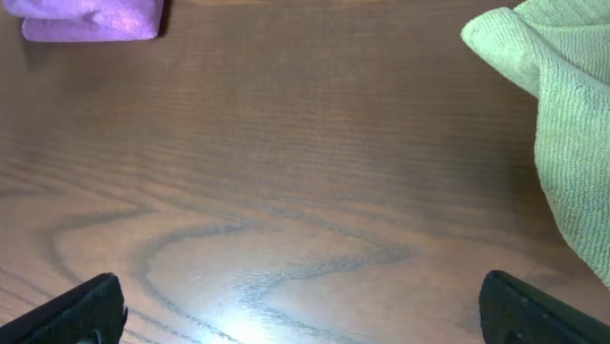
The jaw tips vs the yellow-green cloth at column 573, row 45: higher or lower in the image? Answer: The jaw tips are lower in the image.
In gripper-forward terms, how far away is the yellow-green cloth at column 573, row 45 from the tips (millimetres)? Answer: Looking down the gripper's axis, the fingertips are behind the yellow-green cloth at column 573, row 45 by 161 millimetres.
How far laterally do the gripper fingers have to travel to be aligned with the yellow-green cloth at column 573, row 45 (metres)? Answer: Laterally, the yellow-green cloth at column 573, row 45 lies away from the gripper tips by 0.167 metres right.
